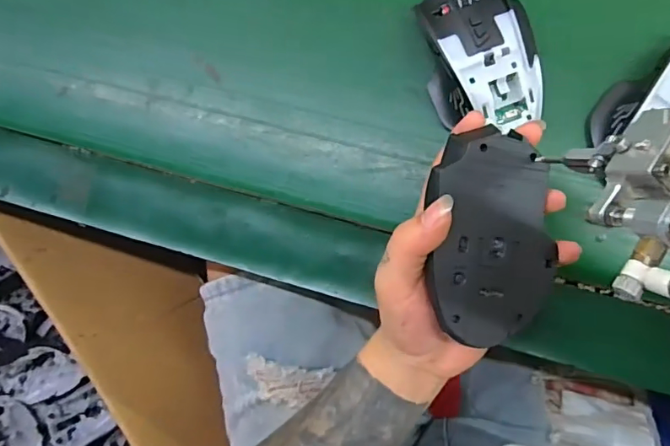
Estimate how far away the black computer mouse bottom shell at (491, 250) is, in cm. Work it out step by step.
Opposite edges: (488, 124), (493, 348)
Actual span: about 12.5 cm
Apparent span = sqrt((493 - 488)^2 + (348 - 124)^2) = 224 px
Focal length: about 500 px
Depth = focal length * actual span / apparent span = 500 * 12.5 / 224 = 27.9 cm
